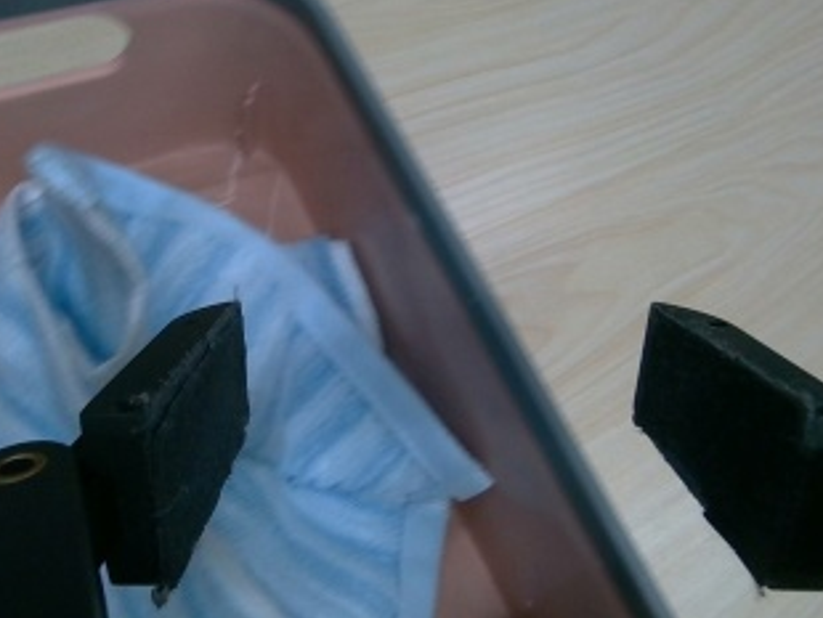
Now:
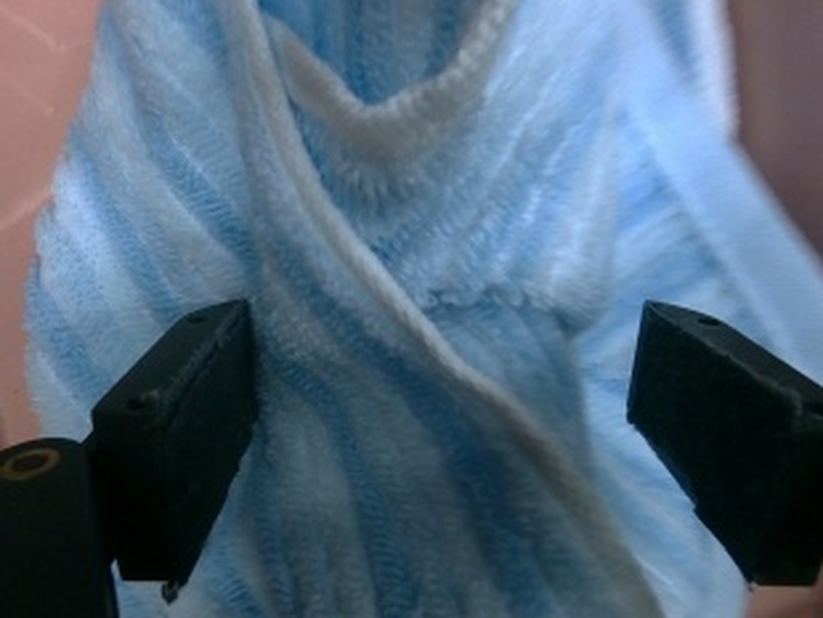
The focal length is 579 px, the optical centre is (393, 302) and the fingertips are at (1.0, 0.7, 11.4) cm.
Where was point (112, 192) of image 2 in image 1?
out of view
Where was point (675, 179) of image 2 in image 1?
[337, 359]
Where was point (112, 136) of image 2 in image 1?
out of view
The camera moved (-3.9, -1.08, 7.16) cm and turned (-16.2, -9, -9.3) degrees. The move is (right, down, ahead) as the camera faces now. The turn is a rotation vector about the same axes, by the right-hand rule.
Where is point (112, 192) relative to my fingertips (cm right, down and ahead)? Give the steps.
In image 1: out of view, so can't triangulate
Estimated depth ≈ 10.0 cm
Right of the camera = (x − centre x) × depth / focal length = (112 − 393) × 10.0 / 579 = -4.9 cm
Down from the camera = (y − centre y) × depth / focal length = (192 − 302) × 10.0 / 579 = -1.9 cm
Offset = (right, down, depth) − fingertips = (-4.9, -1.9, 10.0) − (1.0, 0.7, 11.4) = (-5.9, -2.6, -1.4) cm
Between the fingers? no
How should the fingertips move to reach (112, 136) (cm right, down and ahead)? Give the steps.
In image 1: out of view, so can't triangulate
Estimated depth ≈ 9.9 cm
Right of the camera = (x − centre x) × depth / focal length = (112 − 393) × 9.9 / 579 = -4.8 cm
Down from the camera = (y − centre y) × depth / focal length = (136 − 302) × 9.9 / 579 = -2.8 cm
Offset = (right, down, depth) − fingertips = (-4.8, -2.8, 9.9) − (1.0, 0.7, 11.4) = (-5.8, -3.5, -1.5) cm
Between the fingers? no
